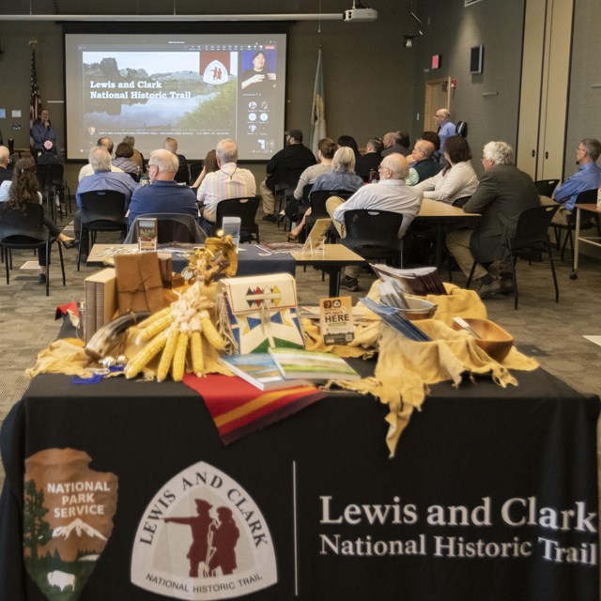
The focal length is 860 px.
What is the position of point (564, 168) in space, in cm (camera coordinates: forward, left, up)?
(970, -297, 148)

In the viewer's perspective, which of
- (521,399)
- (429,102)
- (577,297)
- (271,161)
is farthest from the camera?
(429,102)

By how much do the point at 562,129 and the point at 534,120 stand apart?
0.78 m

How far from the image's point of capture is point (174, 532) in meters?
2.20

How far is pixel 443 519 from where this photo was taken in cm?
224

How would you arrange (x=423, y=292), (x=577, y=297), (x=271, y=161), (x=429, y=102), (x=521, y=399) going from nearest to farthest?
(x=521, y=399)
(x=423, y=292)
(x=577, y=297)
(x=271, y=161)
(x=429, y=102)

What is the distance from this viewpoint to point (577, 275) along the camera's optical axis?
808 centimetres

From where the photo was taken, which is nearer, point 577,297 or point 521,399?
point 521,399

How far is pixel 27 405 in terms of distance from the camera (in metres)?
2.17

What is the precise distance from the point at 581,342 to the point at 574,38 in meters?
5.03

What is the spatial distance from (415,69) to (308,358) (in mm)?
14010

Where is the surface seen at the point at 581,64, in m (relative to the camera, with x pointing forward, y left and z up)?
(9.19, -2.99, 2.51)

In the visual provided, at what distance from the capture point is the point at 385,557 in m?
2.25

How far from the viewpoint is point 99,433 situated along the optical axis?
2.18 m

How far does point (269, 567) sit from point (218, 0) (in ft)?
46.9

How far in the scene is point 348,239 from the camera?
6461mm

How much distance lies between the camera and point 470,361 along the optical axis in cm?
232

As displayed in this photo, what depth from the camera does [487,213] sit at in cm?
686

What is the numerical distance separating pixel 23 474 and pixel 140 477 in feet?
0.97

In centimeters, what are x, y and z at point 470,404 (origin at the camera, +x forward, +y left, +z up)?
(220, -43, -26)

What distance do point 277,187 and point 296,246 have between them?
598cm

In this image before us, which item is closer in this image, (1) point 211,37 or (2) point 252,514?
(2) point 252,514

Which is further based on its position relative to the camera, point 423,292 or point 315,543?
point 423,292
